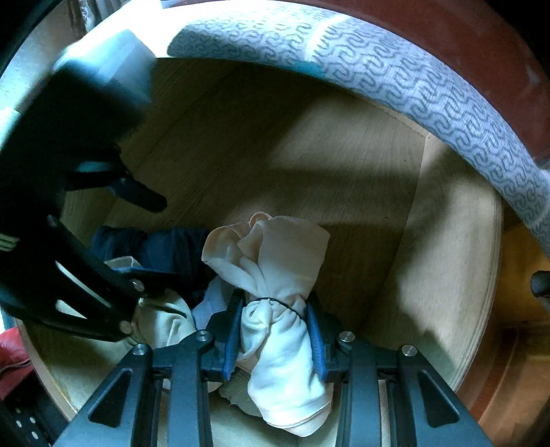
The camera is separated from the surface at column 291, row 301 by 0.096 m.
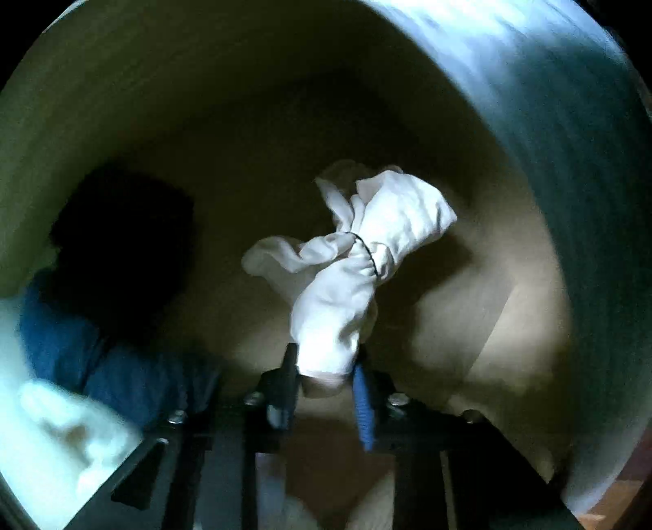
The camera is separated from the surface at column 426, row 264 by 0.192 m.
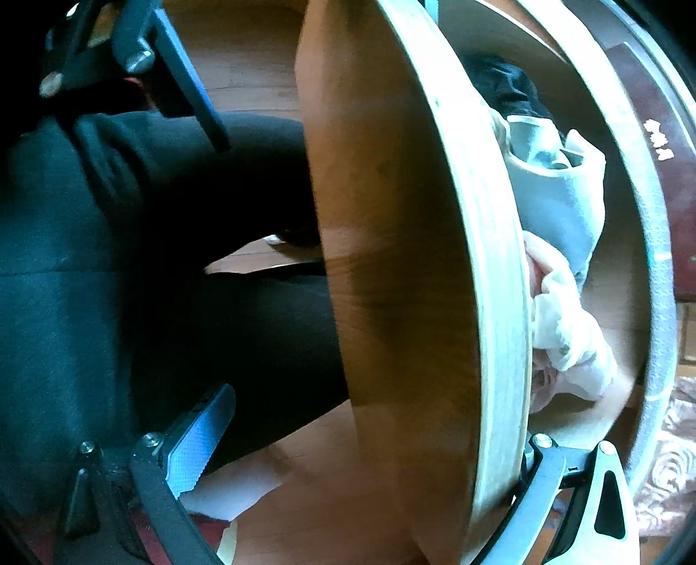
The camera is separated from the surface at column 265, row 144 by 0.234 m.
